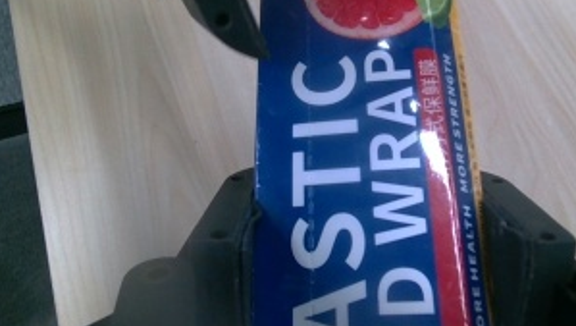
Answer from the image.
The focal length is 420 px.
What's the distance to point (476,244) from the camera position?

63 millimeters

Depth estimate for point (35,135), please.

252 millimeters

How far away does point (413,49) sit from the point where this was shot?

76 millimeters

